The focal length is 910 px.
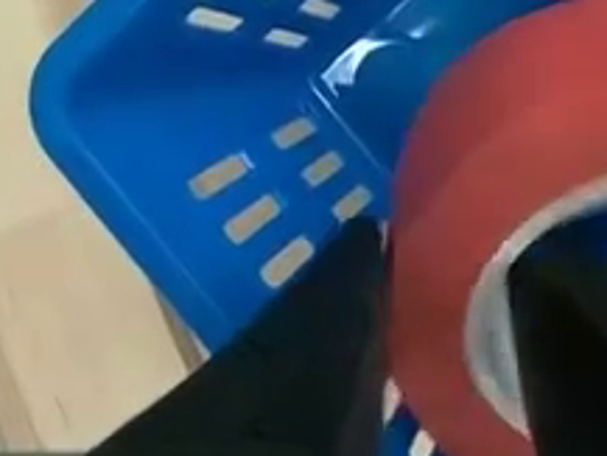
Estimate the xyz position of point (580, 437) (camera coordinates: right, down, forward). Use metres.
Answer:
(0.026, 0.019, 0.085)

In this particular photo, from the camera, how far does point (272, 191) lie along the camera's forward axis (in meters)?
0.123

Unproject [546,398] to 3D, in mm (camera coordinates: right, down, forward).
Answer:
(25, 17, 92)

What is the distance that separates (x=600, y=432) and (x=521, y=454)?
0.090ft

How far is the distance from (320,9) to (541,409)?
0.067 m

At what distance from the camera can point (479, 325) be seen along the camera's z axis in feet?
0.328

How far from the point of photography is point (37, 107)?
0.104 metres

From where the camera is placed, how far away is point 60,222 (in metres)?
0.171

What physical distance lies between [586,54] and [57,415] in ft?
0.413

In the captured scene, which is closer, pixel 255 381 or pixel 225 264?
pixel 255 381

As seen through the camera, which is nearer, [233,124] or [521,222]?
[521,222]

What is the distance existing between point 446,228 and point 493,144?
0.010 metres

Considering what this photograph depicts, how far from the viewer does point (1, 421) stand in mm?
183

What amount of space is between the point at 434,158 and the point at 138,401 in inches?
3.76

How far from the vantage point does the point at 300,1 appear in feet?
0.411

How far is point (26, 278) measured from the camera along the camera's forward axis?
0.175m

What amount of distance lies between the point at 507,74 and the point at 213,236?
3.9 cm

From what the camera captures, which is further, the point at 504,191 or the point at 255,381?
the point at 504,191

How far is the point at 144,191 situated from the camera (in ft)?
0.347

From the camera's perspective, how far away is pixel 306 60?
143 mm

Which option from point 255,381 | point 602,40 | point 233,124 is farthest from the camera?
point 233,124

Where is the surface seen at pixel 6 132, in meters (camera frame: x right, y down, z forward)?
(-0.054, -0.018, 0.170)

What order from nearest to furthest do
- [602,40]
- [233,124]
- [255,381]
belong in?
[255,381] → [602,40] → [233,124]
